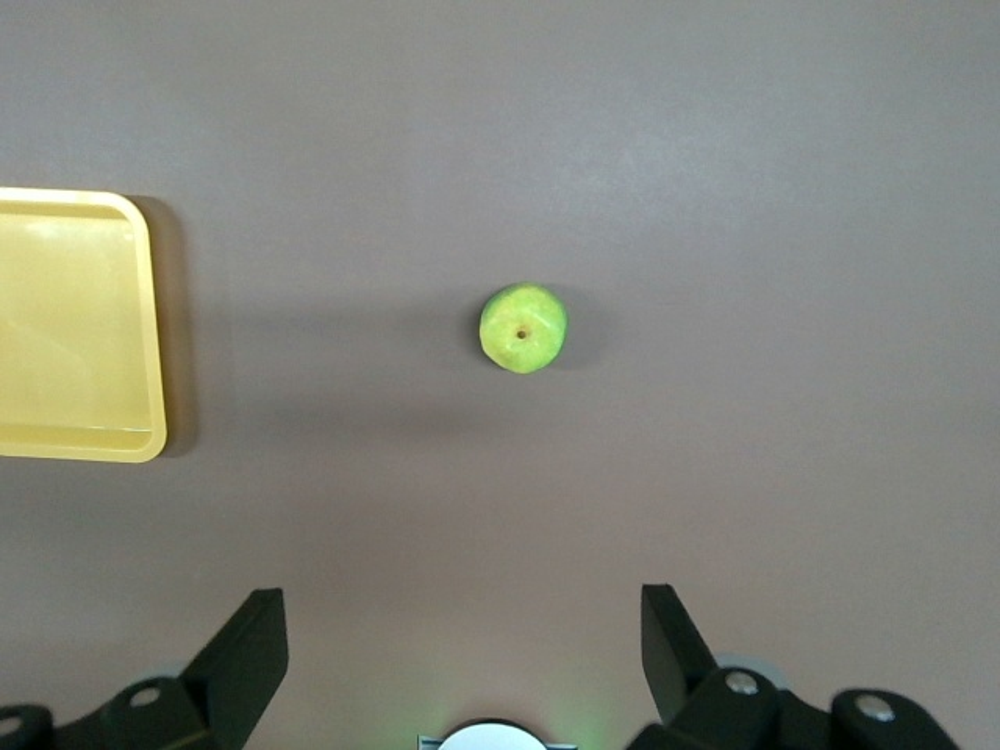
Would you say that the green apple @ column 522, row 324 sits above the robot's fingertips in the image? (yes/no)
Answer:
yes
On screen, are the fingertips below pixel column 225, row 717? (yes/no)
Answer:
no
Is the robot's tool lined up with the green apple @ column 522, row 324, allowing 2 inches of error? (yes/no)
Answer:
no
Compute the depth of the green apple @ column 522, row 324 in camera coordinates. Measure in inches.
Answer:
20.3 inches
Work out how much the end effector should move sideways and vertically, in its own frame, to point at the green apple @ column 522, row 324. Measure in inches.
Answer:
right 1.2 inches, then up 2.5 inches
